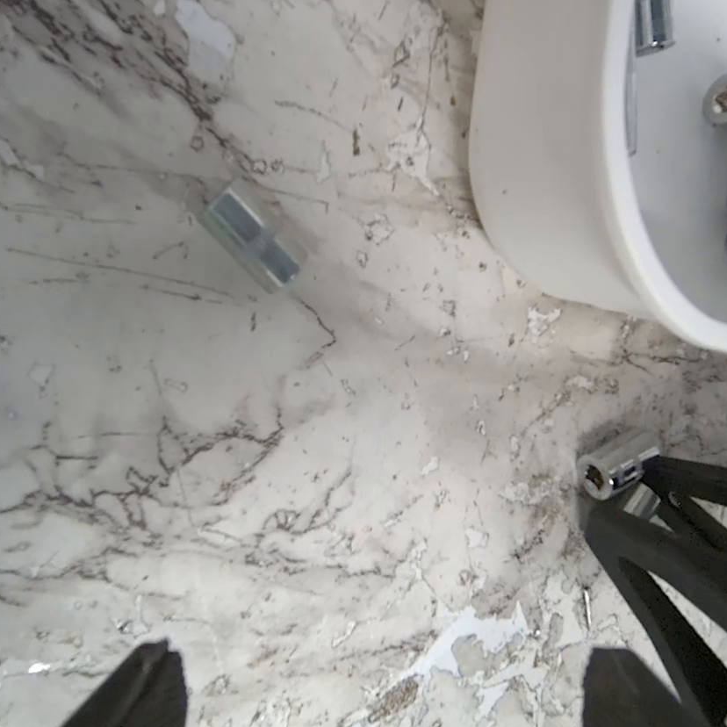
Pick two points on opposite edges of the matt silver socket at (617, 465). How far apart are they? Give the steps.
True size ≈ 3.0 cm
Edges: (580, 485), (659, 443)
Size in the image = sqrt((659 - 580)^2 + (485 - 443)^2) = 89 px
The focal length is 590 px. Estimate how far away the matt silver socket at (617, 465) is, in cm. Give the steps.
Distance from the camera = focal length * true size / size in the image = 590 * 3.0 / 89 = 19.9 cm
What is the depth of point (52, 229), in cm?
12.9
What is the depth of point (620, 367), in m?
0.216
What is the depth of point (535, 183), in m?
0.138
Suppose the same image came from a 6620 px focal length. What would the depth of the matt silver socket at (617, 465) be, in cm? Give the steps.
Distance from the camera = focal length * true size / size in the image = 6620 * 3.0 / 89 = 223.1 cm
